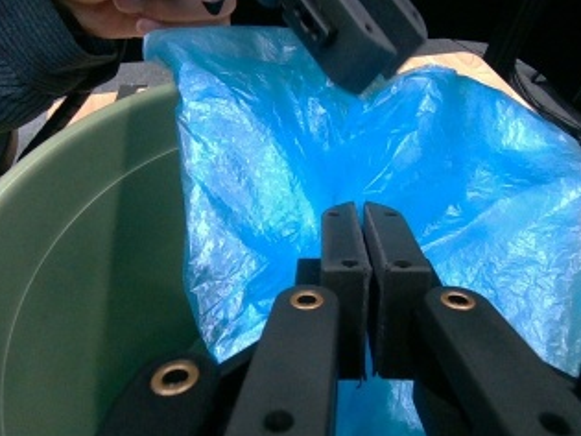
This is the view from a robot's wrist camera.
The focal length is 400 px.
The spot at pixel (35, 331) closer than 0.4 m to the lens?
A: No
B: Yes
B: Yes
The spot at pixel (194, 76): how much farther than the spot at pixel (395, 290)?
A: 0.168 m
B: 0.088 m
B: 0.088 m
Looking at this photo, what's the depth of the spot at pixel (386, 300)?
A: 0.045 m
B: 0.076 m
B: 0.076 m
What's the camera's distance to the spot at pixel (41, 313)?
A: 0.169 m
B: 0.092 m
A: 0.169 m
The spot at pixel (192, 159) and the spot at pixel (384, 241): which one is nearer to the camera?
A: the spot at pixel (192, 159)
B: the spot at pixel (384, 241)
B: the spot at pixel (384, 241)
